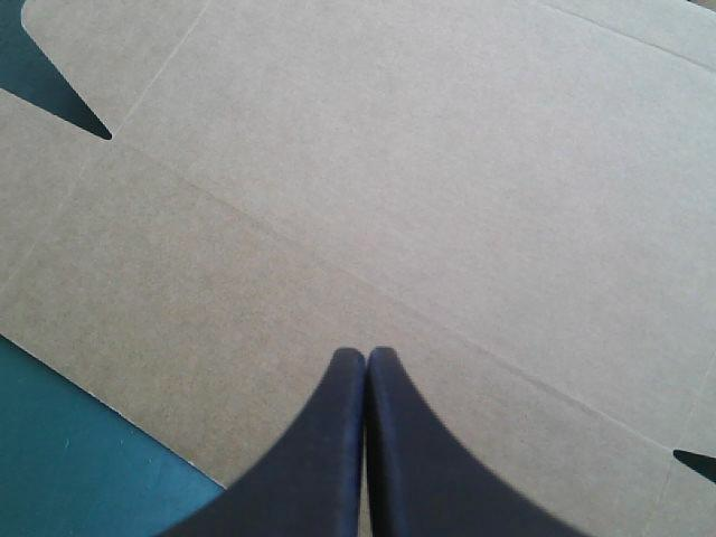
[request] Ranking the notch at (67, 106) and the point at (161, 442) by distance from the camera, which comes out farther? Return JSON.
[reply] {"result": "notch at (67, 106)"}
